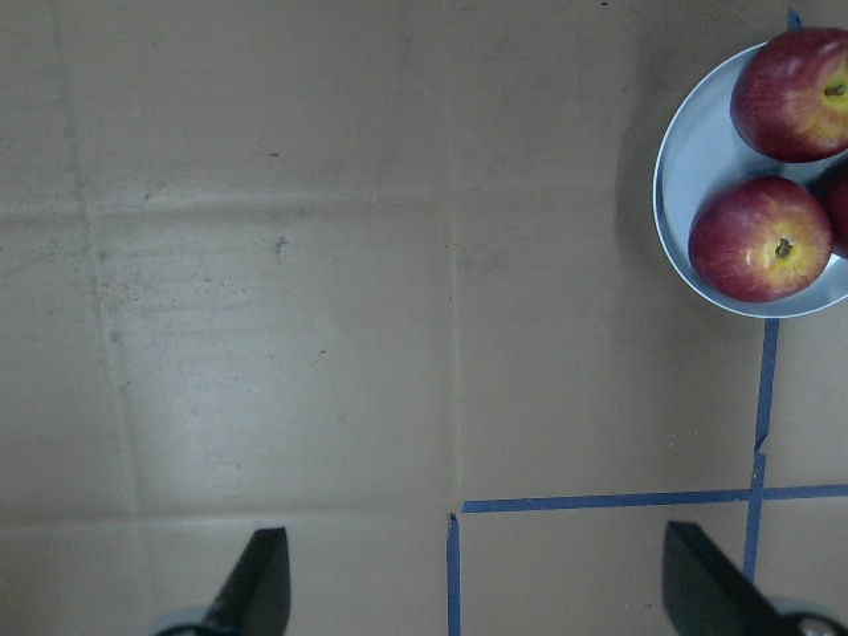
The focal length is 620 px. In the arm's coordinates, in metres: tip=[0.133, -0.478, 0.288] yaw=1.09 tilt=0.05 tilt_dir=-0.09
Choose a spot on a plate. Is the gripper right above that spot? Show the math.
Plate: pixel (705, 158)
Going straight down, the gripper lands at: (439, 340)
Offset right in the image: about 0.183 m
Offset up in the image: about 0.124 m
Image right, in the arm's axes = (cos(yaw), sin(yaw)) = (cos(1.09), sin(1.09)) = (0.462, 0.887)
Image up, in the arm's axes = (-sin(yaw), cos(yaw)) = (-0.887, 0.462)
Move = offset right * image right + offset up * image up = 0.183 * (0.462, 0.887) + 0.124 * (-0.887, 0.462) = (-0.025, 0.220) m
New position = tip + move = (0.133, -0.478) + (-0.025, 0.220) = (0.108, -0.258) m
Distance to move = sqrt((-0.025)^2 + 0.220^2) = 0.221 m
Lined up (within 0.02 m)? 0.221 >= 0.02, so no
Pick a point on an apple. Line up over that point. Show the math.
Apple: pixel (761, 239)
Going straight down, the gripper lands at: (439, 340)
Offset right in the image: about 0.191 m
Offset up in the image: about 0.070 m
Image right, in the arm's axes = (cos(yaw), sin(yaw)) = (cos(1.09), sin(1.09)) = (0.462, 0.887)
Image up, in the arm's axes = (-sin(yaw), cos(yaw)) = (-0.887, 0.462)
Move = offset right * image right + offset up * image up = 0.191 * (0.462, 0.887) + 0.070 * (-0.887, 0.462) = (0.026, 0.202) m
New position = tip + move = (0.133, -0.478) + (0.026, 0.202) = (0.159, -0.276) m
Distance to move = sqrt(0.026^2 + 0.202^2) = 0.204 m
Already lined up (within 0.02 m)? 0.204 >= 0.02, so no
